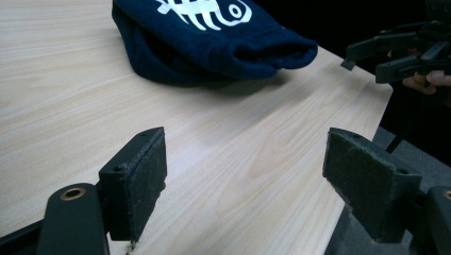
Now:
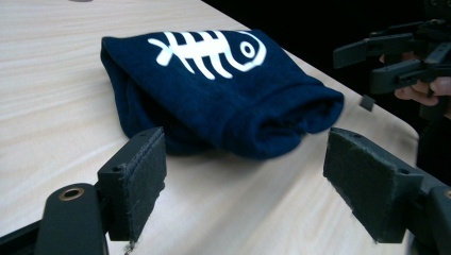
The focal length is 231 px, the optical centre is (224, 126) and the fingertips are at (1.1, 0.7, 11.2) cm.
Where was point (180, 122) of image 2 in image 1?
[176, 51]
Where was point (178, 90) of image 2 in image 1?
[175, 28]
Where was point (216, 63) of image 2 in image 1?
[207, 19]
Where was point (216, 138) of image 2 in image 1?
[204, 58]
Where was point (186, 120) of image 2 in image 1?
[181, 48]
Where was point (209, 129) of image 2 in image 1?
[198, 53]
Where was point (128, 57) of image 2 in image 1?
[134, 7]
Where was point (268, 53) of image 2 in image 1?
[253, 15]
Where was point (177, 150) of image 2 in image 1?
[176, 78]
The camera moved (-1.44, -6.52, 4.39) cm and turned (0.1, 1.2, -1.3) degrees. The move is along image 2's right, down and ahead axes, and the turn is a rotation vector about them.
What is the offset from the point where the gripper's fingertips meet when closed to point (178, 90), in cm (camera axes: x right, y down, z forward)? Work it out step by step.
Same point in image 1: (175, 28)
Lens distortion: small
With the camera's turn undone = (175, 28) rotated by (-0.1, -1.2, 1.3) degrees = (172, 27)
Shift in y = 27 - 90 = -63 px
Pixels from centre = 27 - 126 = -99 px
Depth = (focal length * move down - pixels from centre * move ahead) / shift = (231 * (-6.52) - (-99) * 4.39) / (-63) = (-1506.12 - (-434.61)) / (-63) = -1071.51 / (-63) = 17.0 cm
Right of the camera = (x - centre x) * depth / focal length = (178 - 224) * 17.0 / 231 = -3.4 cm
Down from the camera = (y - centre y) * depth / focal length = (90 - 126) * 17.0 / 231 = -2.6 cm
From the fingertips = (right, down, depth) - fingertips = (-3.4, -2.6, 17.0) - (1.1, 0.7, 11.2) = (-4.5, -3.3, 5.8) cm
Is that point where the fingertips would close? no
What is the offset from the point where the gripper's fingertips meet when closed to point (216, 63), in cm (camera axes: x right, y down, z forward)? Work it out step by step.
Same point in image 1: (207, 19)
Lens distortion: small
With the camera's turn undone = (207, 19) rotated by (-0.1, -1.2, 1.3) degrees = (205, 19)
Shift in y = 19 - 63 = -44 px
Pixels from centre = 19 - 126 = -107 px
Depth = (focal length * move down - pixels from centre * move ahead) / shift = (231 * (-6.52) - (-107) * 4.39) / (-44) = (-1506.12 - (-469.73)) / (-44) = -1036.39 / (-44) = 23.6 cm
Right of the camera = (x - centre x) * depth / focal length = (216 - 224) * 23.6 / 231 = -0.8 cm
Down from the camera = (y - centre y) * depth / focal length = (63 - 126) * 23.6 / 231 = -6.4 cm
From the fingertips = (right, down, depth) - fingertips = (-0.8, -6.4, 23.6) - (1.1, 0.7, 11.2) = (-1.9, -7.1, 12.4) cm
Is that point where the fingertips would close? no
